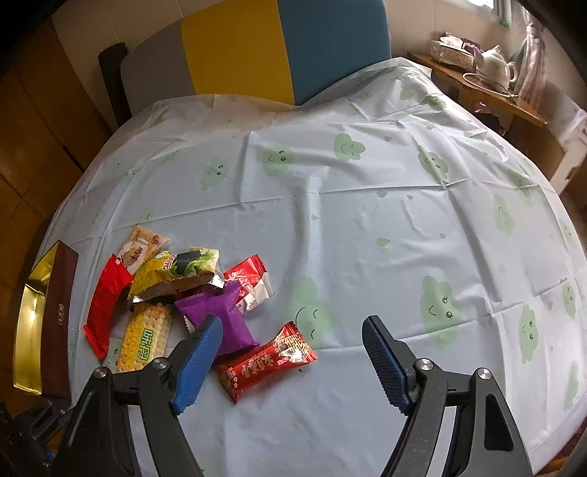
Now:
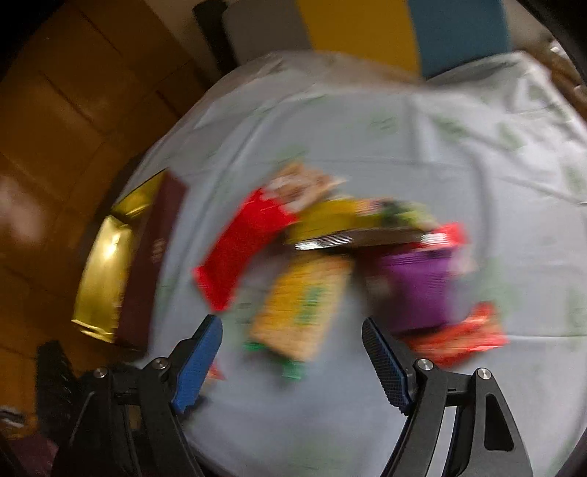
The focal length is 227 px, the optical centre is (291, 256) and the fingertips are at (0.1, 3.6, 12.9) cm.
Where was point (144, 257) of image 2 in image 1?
[54, 319]
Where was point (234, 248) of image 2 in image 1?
[100, 306]
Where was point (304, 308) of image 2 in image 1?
[142, 347]
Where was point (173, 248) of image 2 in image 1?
[72, 311]
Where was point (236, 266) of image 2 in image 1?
[105, 321]
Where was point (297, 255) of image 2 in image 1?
[137, 307]
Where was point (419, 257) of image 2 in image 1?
[207, 296]
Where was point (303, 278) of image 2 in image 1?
[141, 324]
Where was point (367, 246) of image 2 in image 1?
[178, 293]
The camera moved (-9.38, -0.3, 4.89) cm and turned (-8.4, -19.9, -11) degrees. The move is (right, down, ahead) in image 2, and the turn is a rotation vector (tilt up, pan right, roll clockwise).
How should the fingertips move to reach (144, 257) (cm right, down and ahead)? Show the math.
Match in image 1: (54, 319)
Lens distortion: too large to triangulate
Depth by eye ≈ 25.1 cm
Right of the camera ≈ -19.3 cm
Down from the camera ≈ 0.1 cm
Offset = (right, down, depth) - fingertips = (-19.3, 0.1, 25.1) - (0.1, 3.6, 12.9) = (-19.4, -3.5, 12.2) cm
Between the fingers? no
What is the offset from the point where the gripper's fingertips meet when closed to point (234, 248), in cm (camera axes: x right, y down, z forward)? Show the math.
Match in image 1: (100, 306)
Lens distortion: too large to triangulate
Depth by eye ≈ 20.6 cm
Right of the camera = (x - centre x) * depth / focal length = (234 - 291) * 20.6 / 227 = -5.2 cm
Down from the camera = (y - centre y) * depth / focal length = (248 - 256) * 20.6 / 227 = -0.7 cm
Offset = (right, down, depth) - fingertips = (-5.2, -0.7, 20.6) - (0.1, 3.6, 12.9) = (-5.3, -4.3, 7.7) cm
Between the fingers? no
